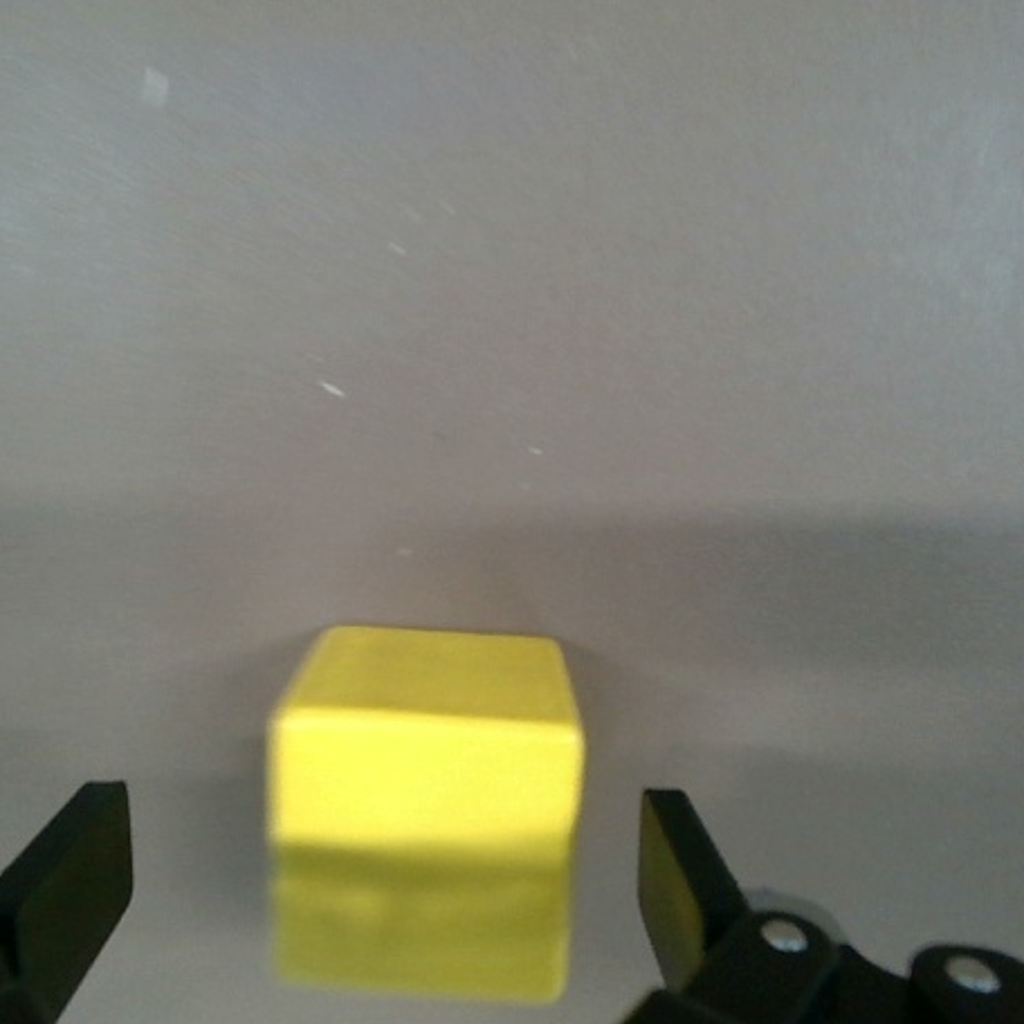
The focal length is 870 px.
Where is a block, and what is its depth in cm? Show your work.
Pixel: (425, 764)
Opposite edges: (268, 803), (575, 823)
Span in pixels = √((575 - 268)² + (823 - 803)²) = 308 px
Physical span ≈ 4.9 cm
Depth = focal length × physical span / span in pixels = 870 × 4.9 / 308 = 13.8 cm
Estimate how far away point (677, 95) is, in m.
0.164
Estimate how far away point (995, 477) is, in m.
0.171
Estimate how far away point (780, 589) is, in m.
0.176
